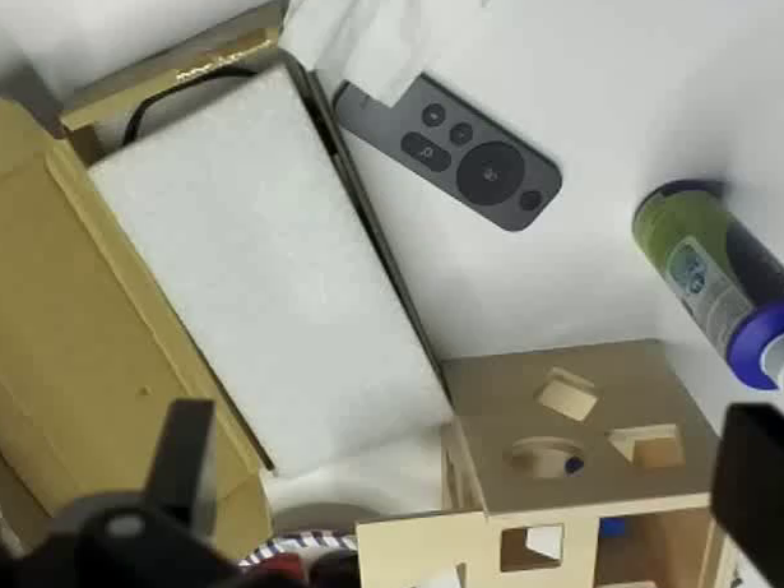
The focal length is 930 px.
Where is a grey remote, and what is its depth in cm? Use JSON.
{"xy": [427, 130], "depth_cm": 51.6}
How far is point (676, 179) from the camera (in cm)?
54.1
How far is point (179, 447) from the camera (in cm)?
13.7
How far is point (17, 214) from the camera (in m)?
0.469
